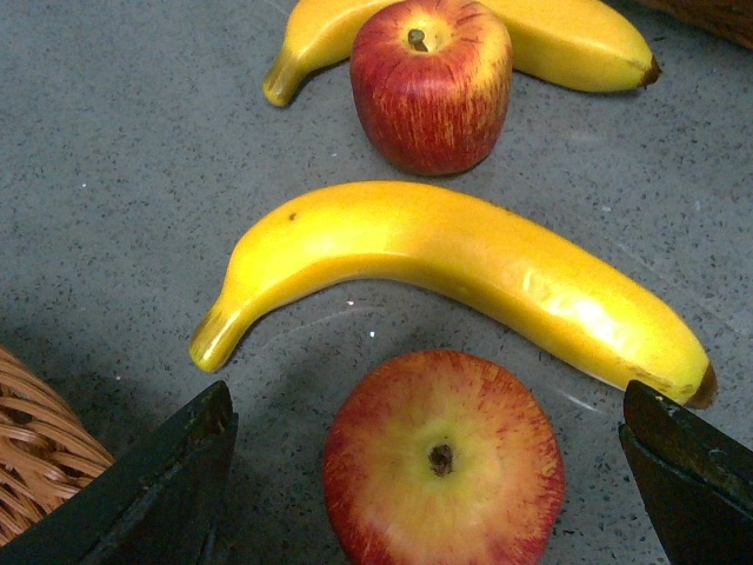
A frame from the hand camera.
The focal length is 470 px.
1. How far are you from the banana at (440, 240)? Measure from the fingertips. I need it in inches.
About 3.3 inches from the banana at (440, 240).
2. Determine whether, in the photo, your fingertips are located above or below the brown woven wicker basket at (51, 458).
The fingertips appear above the brown woven wicker basket at (51, 458) in the photo.
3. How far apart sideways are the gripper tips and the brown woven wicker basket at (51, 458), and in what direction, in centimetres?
It comes to 9.9 centimetres to the left.
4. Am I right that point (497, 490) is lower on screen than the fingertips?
Yes.
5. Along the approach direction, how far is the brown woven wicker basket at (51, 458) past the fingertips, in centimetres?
About 1.1 centimetres along the axis.
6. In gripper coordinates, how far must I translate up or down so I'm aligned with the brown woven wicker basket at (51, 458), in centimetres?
The gripper should go 3.6 centimetres down.
